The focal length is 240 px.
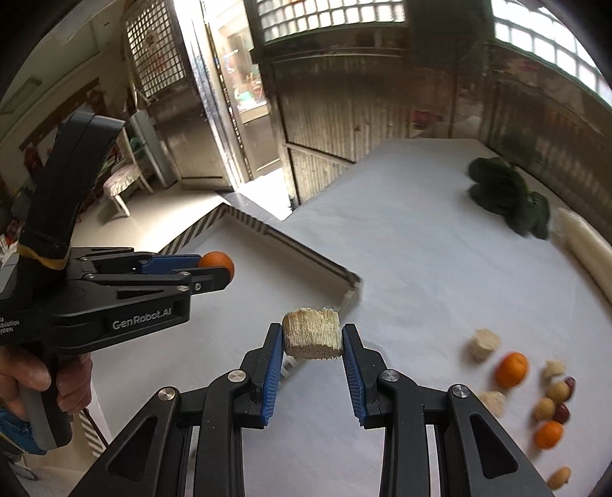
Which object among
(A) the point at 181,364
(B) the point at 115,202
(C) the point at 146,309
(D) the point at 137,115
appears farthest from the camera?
(B) the point at 115,202

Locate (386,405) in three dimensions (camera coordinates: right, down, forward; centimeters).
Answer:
(2.6, 4.5, 6.6)

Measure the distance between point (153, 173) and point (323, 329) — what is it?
10.433 ft

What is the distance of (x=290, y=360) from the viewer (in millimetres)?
192

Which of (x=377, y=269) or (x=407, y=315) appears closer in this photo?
(x=407, y=315)

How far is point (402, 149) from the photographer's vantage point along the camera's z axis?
0.408 meters

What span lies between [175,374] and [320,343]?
0.592 ft

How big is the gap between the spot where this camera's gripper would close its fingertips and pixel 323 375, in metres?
0.075

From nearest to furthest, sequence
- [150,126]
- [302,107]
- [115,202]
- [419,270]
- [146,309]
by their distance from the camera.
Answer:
[146,309] < [419,270] < [302,107] < [150,126] < [115,202]

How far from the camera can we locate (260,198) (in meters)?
1.731

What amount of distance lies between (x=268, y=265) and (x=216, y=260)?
8.5 centimetres

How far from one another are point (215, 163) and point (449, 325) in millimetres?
1977

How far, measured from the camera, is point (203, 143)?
61.50 inches

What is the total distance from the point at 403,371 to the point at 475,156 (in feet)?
1.504

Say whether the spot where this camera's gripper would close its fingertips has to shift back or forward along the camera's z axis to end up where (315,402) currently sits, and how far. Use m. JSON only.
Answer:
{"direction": "forward", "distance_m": 0.041}

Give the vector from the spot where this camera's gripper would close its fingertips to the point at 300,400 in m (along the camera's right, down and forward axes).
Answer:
(-0.008, 0.070, 0.043)

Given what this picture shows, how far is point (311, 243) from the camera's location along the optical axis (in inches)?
10.90

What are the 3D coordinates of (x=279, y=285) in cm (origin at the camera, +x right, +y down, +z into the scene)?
(-3.0, 1.4, 24.2)

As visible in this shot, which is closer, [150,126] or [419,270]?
[419,270]

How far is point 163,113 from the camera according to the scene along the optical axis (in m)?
1.399

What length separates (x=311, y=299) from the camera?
0.742 feet

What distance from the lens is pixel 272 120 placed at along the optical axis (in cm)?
94.2

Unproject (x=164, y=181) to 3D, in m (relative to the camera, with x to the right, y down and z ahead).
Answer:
(-1.606, -0.996, 2.136)

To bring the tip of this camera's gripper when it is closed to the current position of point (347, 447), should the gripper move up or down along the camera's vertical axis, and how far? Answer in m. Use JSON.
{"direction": "down", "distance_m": 0.099}

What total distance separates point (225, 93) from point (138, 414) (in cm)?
190.7

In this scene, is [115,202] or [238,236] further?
[115,202]

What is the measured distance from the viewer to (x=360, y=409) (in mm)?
68
